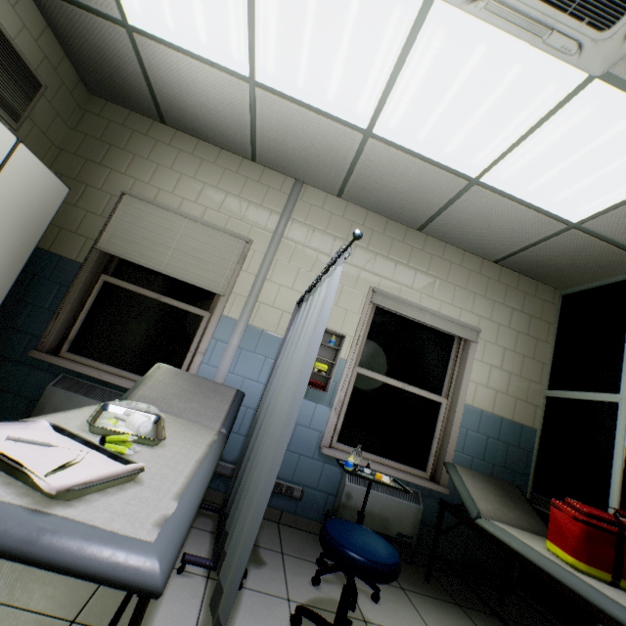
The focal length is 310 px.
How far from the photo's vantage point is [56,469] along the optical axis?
0.90 meters

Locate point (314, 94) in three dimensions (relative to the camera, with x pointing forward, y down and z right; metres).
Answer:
(2.40, -1.68, 0.01)

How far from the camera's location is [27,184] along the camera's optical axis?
229cm

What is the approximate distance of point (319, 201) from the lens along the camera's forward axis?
11.5 feet

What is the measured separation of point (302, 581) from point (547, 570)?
4.88 ft

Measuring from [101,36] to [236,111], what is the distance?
1152 mm

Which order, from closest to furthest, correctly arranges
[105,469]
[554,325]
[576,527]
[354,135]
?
1. [105,469]
2. [576,527]
3. [354,135]
4. [554,325]

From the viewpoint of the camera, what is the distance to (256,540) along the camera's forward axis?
7.91ft

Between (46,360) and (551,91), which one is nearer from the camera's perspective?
(551,91)

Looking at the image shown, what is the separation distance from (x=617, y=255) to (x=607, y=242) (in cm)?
24

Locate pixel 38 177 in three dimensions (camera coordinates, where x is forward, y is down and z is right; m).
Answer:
(2.36, -1.02, -2.07)

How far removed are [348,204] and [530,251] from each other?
200 centimetres

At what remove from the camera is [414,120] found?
2334 millimetres

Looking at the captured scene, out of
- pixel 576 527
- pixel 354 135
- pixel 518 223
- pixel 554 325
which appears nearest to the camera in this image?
pixel 576 527

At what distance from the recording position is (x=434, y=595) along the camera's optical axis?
2527mm

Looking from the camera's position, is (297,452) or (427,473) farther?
(427,473)

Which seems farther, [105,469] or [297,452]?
[297,452]

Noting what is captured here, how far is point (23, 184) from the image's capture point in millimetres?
2266

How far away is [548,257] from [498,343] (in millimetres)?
1039

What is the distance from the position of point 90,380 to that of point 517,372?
172 inches

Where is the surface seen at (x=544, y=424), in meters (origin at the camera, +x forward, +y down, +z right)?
(3.42, 1.21, 2.53)

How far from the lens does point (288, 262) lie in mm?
3311

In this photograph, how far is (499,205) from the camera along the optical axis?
285cm
